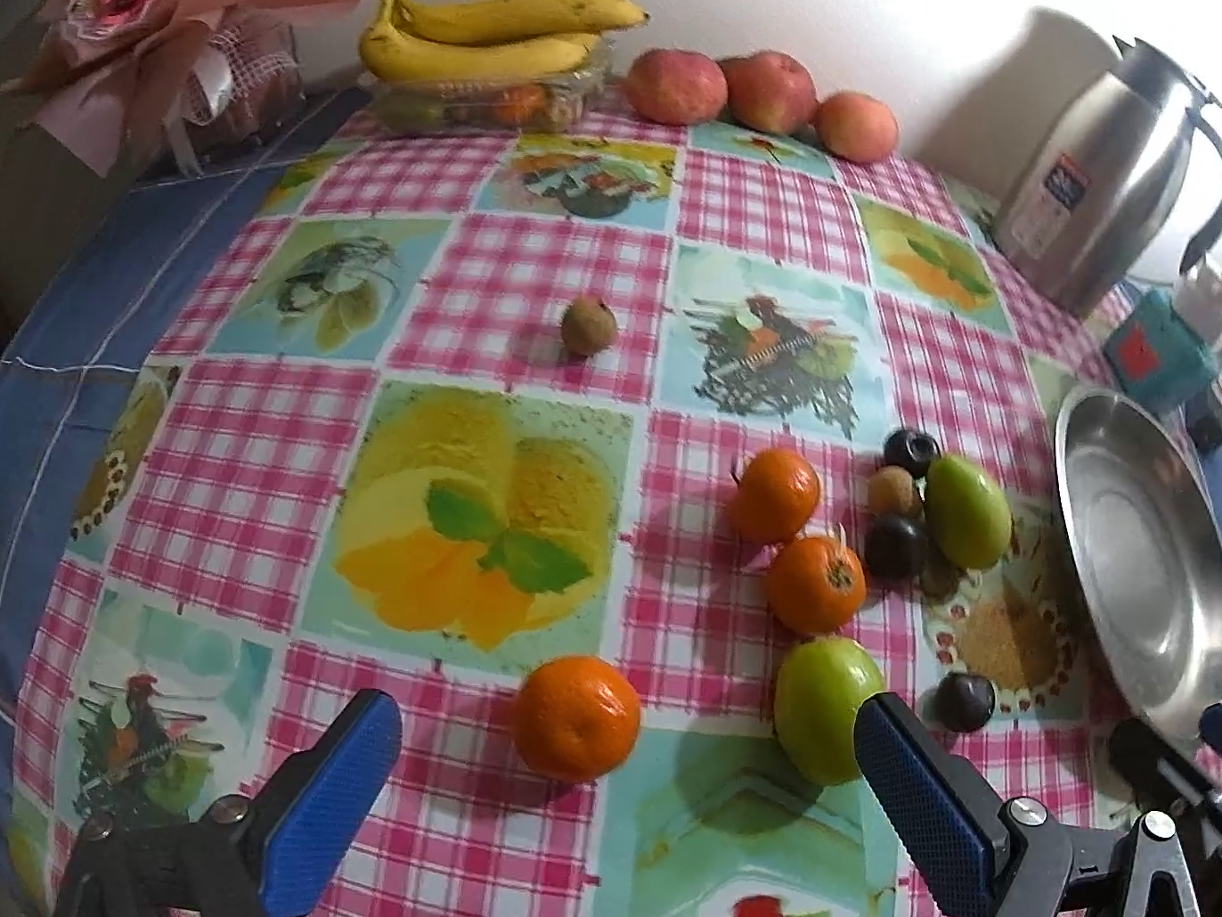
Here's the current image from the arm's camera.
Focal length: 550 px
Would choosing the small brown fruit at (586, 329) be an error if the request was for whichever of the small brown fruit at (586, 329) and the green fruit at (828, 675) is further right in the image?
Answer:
Yes
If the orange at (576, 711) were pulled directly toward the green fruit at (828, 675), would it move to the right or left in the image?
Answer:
Right
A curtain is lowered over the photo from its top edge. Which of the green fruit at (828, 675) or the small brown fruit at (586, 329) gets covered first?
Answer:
The small brown fruit
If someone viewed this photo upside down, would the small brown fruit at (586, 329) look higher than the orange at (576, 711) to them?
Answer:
No
